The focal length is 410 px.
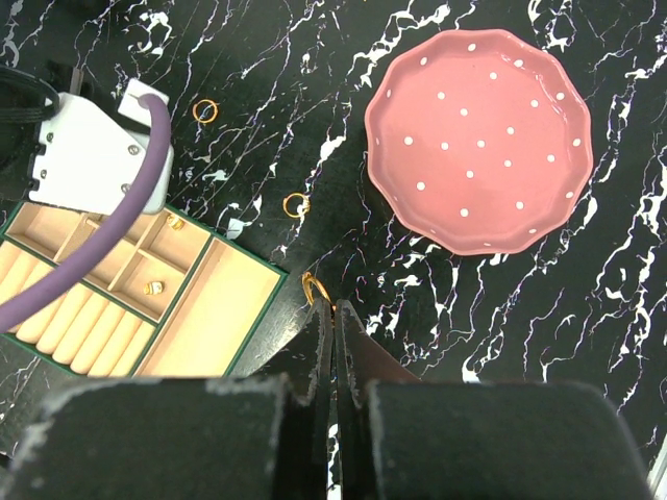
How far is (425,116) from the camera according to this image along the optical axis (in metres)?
0.356

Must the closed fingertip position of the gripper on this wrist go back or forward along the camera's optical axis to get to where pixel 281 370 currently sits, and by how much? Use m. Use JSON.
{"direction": "back", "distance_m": 0.067}

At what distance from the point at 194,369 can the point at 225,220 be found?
0.128 meters

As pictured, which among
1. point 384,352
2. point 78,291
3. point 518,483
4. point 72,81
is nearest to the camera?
point 518,483

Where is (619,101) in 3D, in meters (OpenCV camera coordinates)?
(0.263, -0.142, 0.376)

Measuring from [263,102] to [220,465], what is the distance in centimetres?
36.4

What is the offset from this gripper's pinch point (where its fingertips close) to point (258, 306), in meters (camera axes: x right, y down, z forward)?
(-0.064, 0.025, 0.194)

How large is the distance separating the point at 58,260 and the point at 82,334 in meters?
0.063

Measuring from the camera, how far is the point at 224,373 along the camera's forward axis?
1.102ft

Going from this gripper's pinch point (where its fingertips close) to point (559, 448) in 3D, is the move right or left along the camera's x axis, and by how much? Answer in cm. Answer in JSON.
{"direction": "right", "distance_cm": 1.8}

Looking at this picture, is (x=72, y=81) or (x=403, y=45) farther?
(x=403, y=45)

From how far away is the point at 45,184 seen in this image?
0.725ft

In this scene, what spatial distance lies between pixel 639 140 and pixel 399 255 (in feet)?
0.822

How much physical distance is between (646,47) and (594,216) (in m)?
0.170

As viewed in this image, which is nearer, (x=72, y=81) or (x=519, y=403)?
(x=519, y=403)

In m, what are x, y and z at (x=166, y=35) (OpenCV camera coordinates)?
(-0.153, -0.195, 0.360)

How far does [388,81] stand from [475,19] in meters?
0.116

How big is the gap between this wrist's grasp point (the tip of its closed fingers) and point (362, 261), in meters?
0.209

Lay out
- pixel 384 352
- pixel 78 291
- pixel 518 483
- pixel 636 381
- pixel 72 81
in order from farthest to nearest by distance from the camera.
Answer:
pixel 636 381 → pixel 78 291 → pixel 72 81 → pixel 384 352 → pixel 518 483

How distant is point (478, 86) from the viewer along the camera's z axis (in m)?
0.360

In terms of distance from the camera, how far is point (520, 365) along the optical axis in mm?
357

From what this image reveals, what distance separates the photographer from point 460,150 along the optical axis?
356 millimetres

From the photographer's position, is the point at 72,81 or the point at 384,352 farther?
the point at 72,81

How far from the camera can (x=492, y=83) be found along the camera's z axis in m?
0.360

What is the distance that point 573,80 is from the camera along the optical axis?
37.5 cm

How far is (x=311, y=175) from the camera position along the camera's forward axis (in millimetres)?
358

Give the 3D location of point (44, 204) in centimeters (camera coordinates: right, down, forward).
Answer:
(-16.5, -2.8, 22.7)
